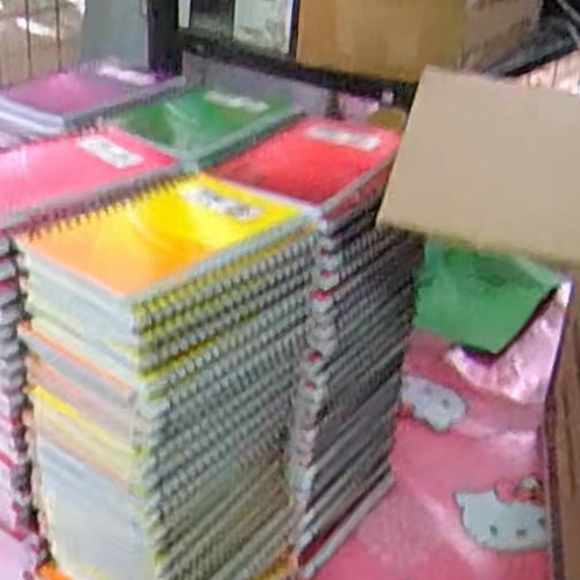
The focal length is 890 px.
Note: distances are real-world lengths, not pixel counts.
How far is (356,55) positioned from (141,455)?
34.18 inches

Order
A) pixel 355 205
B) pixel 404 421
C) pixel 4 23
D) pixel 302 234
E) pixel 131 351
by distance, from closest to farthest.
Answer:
pixel 131 351
pixel 302 234
pixel 355 205
pixel 404 421
pixel 4 23

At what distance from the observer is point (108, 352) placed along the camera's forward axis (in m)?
0.418

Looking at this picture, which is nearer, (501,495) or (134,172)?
(134,172)

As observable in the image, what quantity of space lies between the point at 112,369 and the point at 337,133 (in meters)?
0.243

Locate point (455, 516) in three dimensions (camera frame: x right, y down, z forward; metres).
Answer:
(0.126, 0.172, 0.697)

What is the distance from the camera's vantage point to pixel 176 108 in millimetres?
655

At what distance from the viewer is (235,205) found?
49.5 cm

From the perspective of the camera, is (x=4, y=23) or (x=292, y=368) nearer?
(x=292, y=368)

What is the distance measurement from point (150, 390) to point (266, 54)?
37.25 inches

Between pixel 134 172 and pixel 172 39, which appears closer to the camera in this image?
pixel 134 172

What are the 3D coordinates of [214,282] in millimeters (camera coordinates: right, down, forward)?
(-36, -4, 429)

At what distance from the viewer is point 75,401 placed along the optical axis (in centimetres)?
45.2

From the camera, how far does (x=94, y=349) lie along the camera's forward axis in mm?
426

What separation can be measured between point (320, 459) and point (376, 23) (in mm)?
714

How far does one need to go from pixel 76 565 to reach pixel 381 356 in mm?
239

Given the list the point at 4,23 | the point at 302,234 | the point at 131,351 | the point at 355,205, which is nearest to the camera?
the point at 131,351

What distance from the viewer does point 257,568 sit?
565mm

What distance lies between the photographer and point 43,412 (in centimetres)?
46.9

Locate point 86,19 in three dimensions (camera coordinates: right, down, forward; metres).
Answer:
(-0.318, -0.424, 1.370)

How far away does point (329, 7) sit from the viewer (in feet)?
3.856

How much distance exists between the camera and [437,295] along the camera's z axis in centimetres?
102.9
